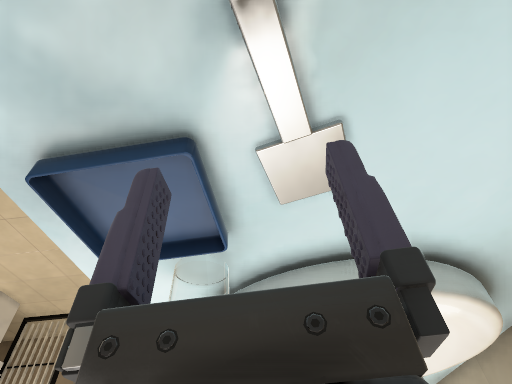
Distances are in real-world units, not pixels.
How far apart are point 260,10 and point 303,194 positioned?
15.6 centimetres

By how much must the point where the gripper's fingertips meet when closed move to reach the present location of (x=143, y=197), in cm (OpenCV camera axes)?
(-3.7, 1.2, -1.6)

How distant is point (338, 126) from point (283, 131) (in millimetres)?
42

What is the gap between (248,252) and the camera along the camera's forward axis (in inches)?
13.74

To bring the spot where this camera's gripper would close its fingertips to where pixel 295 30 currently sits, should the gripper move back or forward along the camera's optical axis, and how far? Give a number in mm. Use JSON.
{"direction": "forward", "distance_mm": 53}

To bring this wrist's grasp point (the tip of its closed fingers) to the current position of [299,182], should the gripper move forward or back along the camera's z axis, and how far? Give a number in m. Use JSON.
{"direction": "forward", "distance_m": 0.136}

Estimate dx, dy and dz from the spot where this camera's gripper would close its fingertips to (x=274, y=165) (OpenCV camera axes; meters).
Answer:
(0.020, -0.012, 0.120)

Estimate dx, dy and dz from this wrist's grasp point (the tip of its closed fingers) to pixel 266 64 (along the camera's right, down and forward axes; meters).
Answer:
(0.011, -0.069, 0.057)

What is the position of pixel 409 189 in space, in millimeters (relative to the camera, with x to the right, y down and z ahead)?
(146, -2, 289)

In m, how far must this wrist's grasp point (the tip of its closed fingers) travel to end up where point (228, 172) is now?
0.13

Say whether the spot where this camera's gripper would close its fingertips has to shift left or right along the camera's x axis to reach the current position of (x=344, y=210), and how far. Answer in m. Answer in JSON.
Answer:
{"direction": "right", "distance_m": 0.035}

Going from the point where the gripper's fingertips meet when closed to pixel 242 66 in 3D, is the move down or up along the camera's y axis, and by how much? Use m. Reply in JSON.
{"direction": "up", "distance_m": 0.072}

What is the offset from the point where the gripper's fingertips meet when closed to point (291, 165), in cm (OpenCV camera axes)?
(3.4, -1.2, 12.1)

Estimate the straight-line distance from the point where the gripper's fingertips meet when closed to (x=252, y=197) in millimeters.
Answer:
155

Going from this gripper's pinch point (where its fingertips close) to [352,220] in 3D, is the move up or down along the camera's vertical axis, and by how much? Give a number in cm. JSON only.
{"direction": "down", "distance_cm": 1.9}

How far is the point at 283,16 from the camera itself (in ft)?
0.58

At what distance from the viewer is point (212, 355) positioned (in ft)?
0.20

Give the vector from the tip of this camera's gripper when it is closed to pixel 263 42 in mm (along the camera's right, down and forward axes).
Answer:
(9, -78, 48)

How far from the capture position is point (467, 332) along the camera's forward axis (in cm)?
46.2
